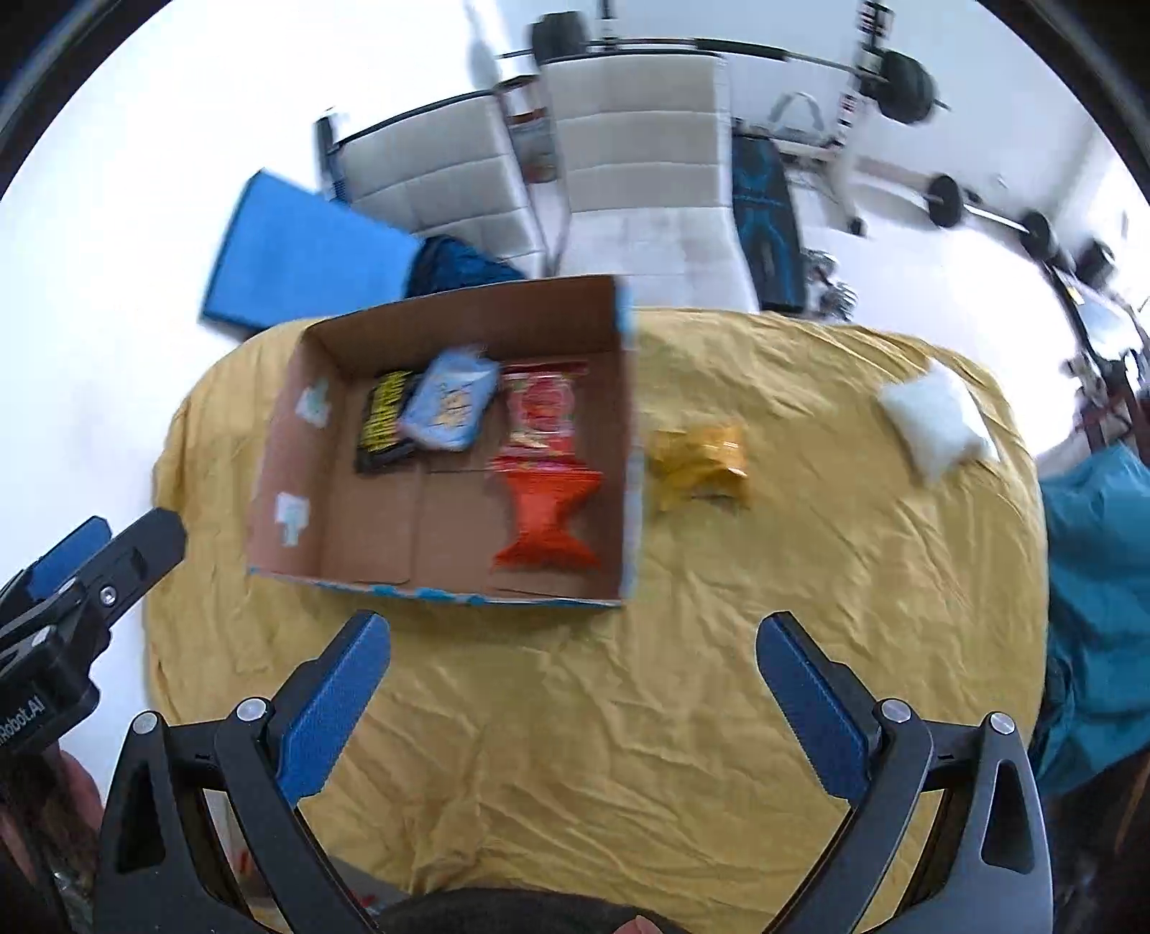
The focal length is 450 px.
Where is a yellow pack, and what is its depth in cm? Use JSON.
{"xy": [697, 468], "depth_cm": 34.6}
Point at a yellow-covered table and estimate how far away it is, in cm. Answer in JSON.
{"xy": [612, 718], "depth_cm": 30.7}
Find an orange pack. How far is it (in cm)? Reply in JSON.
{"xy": [549, 514], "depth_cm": 34.5}
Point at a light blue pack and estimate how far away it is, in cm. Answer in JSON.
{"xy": [450, 399], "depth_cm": 38.0}
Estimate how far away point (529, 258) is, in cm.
87.4
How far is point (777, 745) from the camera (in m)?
0.27
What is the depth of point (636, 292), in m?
0.79
